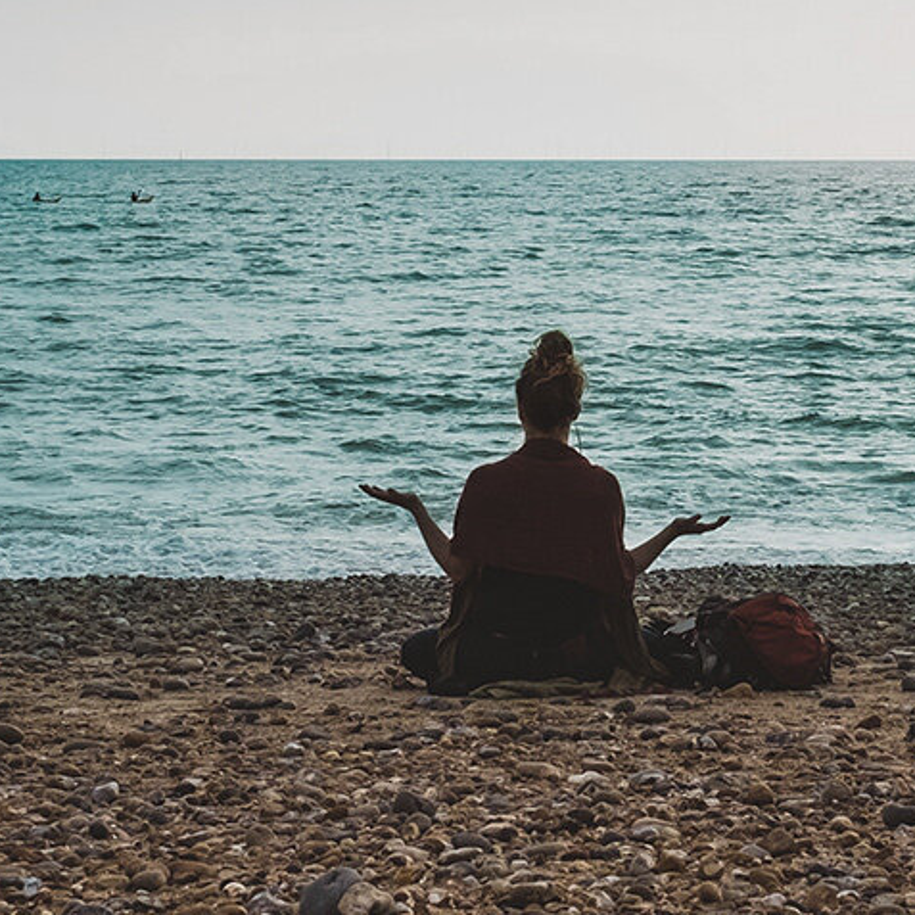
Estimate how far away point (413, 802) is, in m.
5.521
